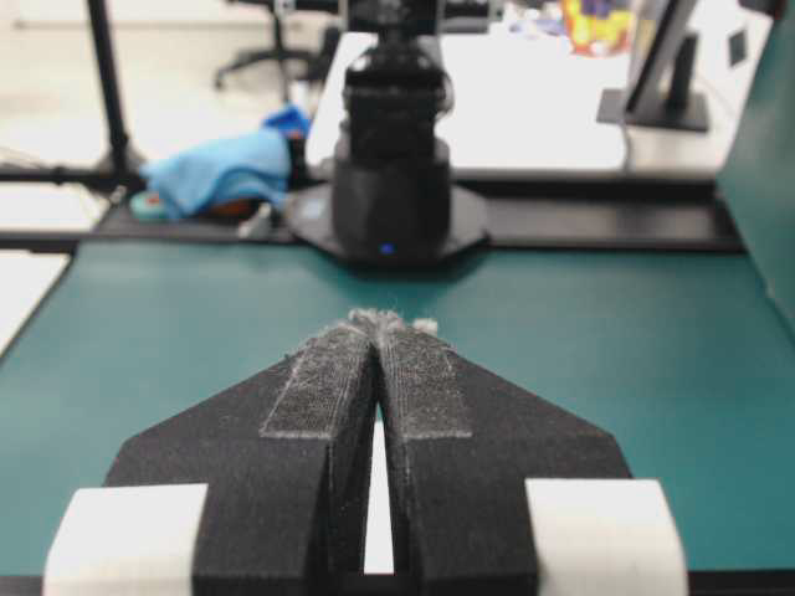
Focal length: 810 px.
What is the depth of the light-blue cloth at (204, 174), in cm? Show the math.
Physical size ≈ 15.6 cm
Edges: (148, 181), (290, 166)
Size in the image = √((290 - 148)² + (181 - 166)²) = 143 px
Depth = focal length · physical size / size in the image = 810 · 15.6 / 143 = 88.4 cm
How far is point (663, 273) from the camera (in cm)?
81.1
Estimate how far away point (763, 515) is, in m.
0.527
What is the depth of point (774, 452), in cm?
58.1
